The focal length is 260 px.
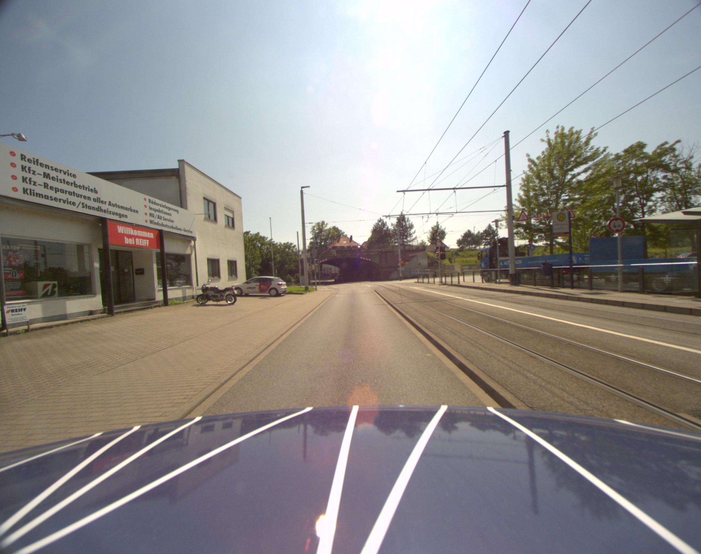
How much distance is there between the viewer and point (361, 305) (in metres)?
13.5

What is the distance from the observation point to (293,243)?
47231 millimetres

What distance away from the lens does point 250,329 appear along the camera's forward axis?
8.32m

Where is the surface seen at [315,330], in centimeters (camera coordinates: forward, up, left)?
(790, -160, 102)

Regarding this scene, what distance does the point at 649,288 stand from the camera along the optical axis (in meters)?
9.87

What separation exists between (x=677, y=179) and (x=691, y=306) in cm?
4205

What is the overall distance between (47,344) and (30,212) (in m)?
4.36

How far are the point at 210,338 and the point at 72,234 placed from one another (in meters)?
7.48

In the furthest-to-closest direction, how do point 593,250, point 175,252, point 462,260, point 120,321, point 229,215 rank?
point 462,260, point 229,215, point 175,252, point 593,250, point 120,321

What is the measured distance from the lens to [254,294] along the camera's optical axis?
62.6 feet

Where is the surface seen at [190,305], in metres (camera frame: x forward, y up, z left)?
(15.03, -1.58, 9.00)

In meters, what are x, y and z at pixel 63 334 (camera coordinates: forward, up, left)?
(8.13, -1.75, 8.65)

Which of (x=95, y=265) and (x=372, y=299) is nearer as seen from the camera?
(x=95, y=265)

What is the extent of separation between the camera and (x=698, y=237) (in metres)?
7.34

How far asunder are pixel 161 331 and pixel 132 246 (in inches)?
230

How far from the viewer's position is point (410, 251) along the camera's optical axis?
5211cm

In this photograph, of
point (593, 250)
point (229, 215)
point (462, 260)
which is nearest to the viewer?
point (593, 250)

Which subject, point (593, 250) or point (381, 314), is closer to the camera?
point (381, 314)

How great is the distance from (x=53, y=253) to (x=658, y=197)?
61.5 metres

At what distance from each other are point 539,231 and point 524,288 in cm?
931

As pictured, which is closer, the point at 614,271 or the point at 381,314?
the point at 381,314

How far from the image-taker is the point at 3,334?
296 inches

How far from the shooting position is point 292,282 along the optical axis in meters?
45.5
